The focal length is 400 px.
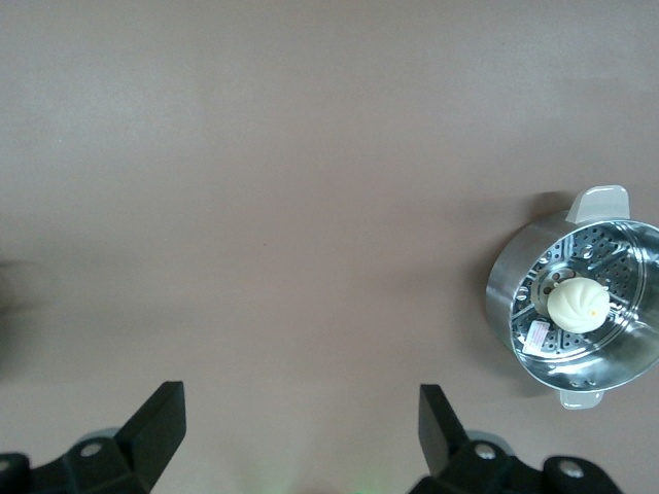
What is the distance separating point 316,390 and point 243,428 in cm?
13.2

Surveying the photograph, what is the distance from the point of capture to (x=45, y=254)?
528 millimetres

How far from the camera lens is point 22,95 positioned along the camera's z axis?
0.473 meters

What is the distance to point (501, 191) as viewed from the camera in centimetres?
53.7

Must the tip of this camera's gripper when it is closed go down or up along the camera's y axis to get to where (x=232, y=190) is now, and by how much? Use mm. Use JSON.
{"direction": "up", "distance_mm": 135}

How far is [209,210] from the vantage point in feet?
1.716

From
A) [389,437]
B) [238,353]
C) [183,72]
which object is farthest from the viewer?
[389,437]

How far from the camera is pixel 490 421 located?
64.0cm

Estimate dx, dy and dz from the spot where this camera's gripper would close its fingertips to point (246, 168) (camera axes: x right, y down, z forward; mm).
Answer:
(-99, -163, 346)

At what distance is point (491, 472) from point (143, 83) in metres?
0.529

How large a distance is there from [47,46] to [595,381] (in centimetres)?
82.7

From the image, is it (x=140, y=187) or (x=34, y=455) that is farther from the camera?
(x=34, y=455)

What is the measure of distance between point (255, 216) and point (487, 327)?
14.78 inches

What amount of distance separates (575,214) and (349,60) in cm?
33.7

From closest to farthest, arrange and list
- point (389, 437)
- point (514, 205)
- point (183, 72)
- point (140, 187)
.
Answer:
point (183, 72) → point (140, 187) → point (514, 205) → point (389, 437)

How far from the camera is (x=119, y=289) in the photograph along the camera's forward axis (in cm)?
54.6

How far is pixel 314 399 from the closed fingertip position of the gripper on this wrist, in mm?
480

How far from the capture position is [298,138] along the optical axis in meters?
0.503

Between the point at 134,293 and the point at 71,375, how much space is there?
0.166 metres

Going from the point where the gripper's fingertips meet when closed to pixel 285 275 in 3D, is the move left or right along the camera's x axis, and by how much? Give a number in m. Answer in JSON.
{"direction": "left", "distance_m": 0.053}

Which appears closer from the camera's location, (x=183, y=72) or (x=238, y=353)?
(x=183, y=72)

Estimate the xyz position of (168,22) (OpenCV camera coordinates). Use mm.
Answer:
(-191, -265, 461)

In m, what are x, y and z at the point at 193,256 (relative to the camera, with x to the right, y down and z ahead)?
(-0.188, 0.011, 0.539)

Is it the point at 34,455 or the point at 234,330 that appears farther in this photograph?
the point at 34,455

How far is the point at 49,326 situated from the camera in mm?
556

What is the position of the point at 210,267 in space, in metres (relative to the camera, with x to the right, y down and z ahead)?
(-0.166, 0.025, 0.544)

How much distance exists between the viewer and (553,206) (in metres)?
0.547
